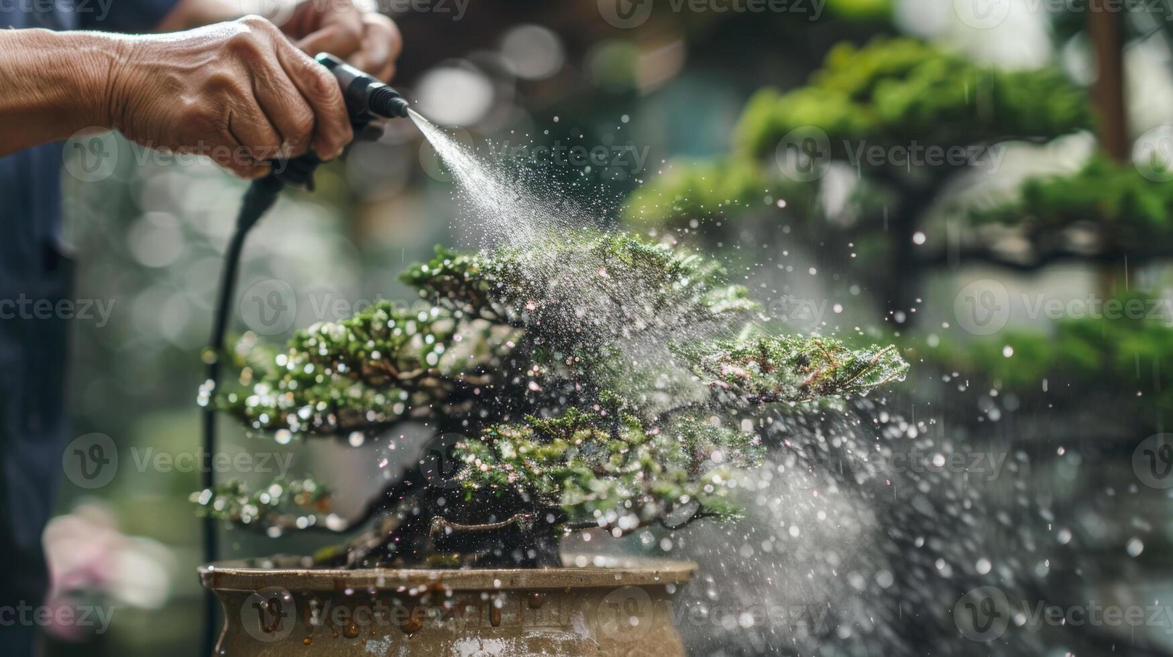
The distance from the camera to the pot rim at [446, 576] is 60.1cm.
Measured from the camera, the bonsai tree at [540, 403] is 71.5cm away.
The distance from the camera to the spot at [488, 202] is 71.8cm.
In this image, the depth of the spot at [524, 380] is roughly 72.1cm.
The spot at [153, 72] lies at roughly 66.5cm from the camera.
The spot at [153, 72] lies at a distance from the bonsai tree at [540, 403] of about 32.9cm.
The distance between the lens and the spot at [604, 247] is 68.6cm.
